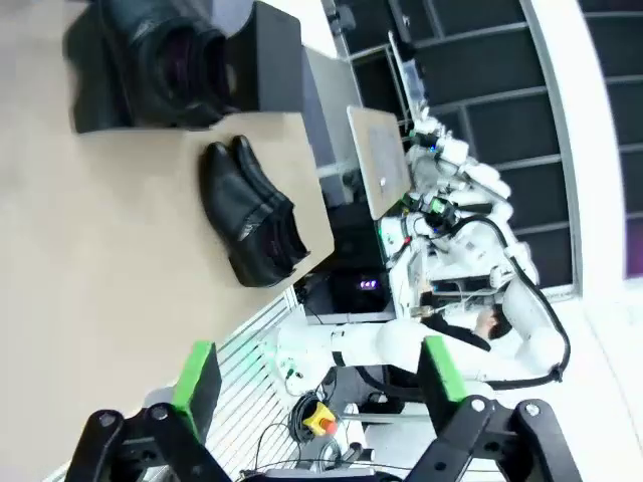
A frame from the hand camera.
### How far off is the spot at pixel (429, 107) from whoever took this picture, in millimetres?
4011 mm

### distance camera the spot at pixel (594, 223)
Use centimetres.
312.1 cm

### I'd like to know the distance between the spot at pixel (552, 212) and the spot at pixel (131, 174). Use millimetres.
4324 mm

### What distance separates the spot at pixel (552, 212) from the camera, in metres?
3.616 m

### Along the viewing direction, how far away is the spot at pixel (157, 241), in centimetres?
49.5 cm

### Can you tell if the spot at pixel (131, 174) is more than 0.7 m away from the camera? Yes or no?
no

